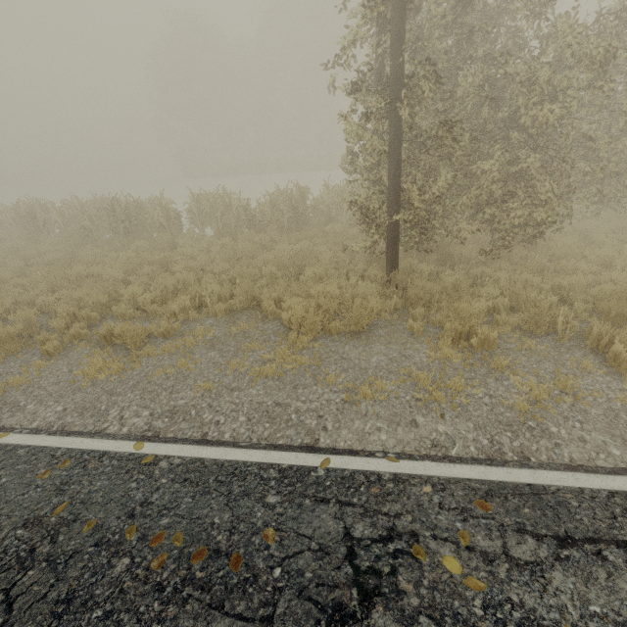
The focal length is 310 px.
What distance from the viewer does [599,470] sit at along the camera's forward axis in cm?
322

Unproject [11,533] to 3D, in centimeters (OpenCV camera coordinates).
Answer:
(-299, 218, 310)

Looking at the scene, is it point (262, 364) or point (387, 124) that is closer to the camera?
point (262, 364)

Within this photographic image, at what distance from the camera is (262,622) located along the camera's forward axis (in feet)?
7.73

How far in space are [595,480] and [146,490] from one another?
4617 mm

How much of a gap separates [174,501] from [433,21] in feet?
32.4

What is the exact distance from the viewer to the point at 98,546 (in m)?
2.93

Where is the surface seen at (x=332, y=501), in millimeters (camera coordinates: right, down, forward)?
(191, 1872, 3129)

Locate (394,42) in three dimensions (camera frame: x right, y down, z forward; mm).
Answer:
(1402, -4698, 5438)

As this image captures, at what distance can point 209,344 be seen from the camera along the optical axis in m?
6.12

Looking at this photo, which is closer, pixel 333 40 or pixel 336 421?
pixel 336 421

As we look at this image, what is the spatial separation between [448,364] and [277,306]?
3.95 metres

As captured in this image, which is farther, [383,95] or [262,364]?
[383,95]

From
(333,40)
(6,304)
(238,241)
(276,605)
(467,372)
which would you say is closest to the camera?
(276,605)

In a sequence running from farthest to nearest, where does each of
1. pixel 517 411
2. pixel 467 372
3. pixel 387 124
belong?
pixel 387 124 → pixel 467 372 → pixel 517 411

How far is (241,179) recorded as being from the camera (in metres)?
33.9

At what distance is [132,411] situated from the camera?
4684 millimetres

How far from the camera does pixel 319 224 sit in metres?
12.3

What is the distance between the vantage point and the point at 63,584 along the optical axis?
2.68 m

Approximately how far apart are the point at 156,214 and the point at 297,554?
1437 centimetres

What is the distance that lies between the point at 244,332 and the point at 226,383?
1496 mm
